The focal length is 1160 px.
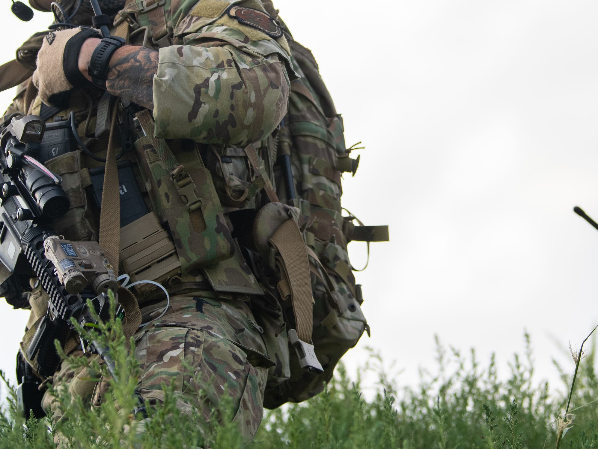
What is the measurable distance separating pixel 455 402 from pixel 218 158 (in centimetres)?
219

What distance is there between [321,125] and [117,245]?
3.19 ft

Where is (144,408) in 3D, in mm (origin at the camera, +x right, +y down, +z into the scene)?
(-421, 500, 3243)

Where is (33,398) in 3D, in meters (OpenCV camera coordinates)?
(-0.93, 0.60, 4.17)

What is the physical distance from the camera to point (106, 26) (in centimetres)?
418

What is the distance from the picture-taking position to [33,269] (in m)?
3.85

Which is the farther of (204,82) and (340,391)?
(340,391)

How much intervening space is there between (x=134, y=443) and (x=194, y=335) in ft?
2.36

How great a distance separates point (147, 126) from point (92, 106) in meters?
0.28

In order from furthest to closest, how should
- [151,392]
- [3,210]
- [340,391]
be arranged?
[340,391], [3,210], [151,392]

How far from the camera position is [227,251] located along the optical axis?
3.87m

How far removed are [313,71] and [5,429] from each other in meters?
1.82

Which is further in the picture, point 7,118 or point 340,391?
point 340,391

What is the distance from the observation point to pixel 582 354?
444 centimetres

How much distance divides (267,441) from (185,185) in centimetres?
97

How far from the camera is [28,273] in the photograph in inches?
156

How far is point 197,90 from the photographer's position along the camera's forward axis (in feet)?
12.0

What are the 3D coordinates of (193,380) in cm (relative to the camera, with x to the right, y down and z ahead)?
(-30, 45, 339)

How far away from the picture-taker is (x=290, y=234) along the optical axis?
395 centimetres

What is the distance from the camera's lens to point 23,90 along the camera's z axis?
453 cm

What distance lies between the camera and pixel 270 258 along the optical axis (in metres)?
3.95

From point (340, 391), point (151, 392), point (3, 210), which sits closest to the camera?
point (151, 392)

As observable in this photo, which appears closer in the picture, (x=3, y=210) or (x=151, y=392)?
(x=151, y=392)
